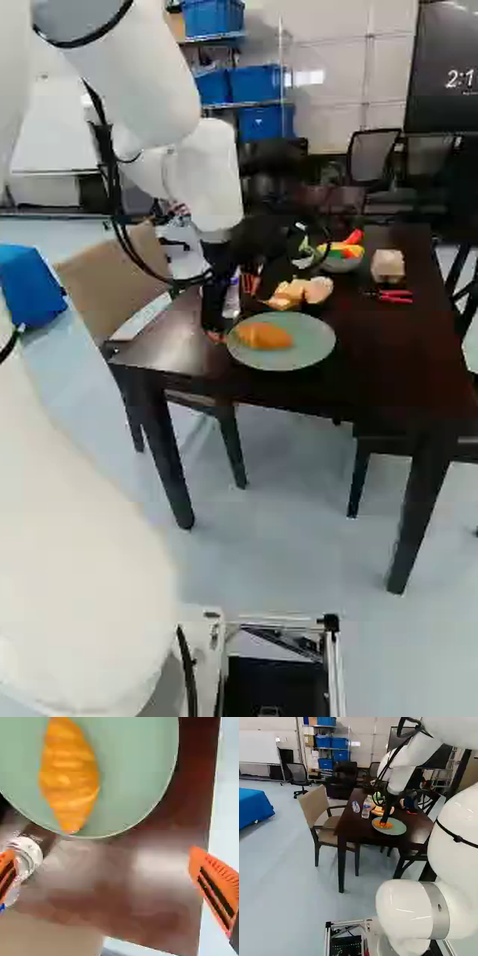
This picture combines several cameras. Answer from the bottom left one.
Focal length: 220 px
How far does the orange-brown croissant located at 68,774 lie from the point of view of this shot?
Options: 9 inches | 13 inches | 5 inches
9 inches
does the spot at 65,767 sit further than 10 inches away from the lens
Options: Yes | No
No
How far is the spot at 55,918 from me, looking through this camera?
Options: 19 inches | 10 inches | 5 inches
19 inches
What's the depth of the spot at 81,786 in this frame?
Options: 9 inches | 19 inches
9 inches
Looking at this photo, what's the depth of the spot at 127,782?
Options: 9 inches | 6 inches
9 inches
The spot at 165,741 or the spot at 13,835: which one is nearer the camera?
Options: the spot at 13,835 | the spot at 165,741
the spot at 165,741
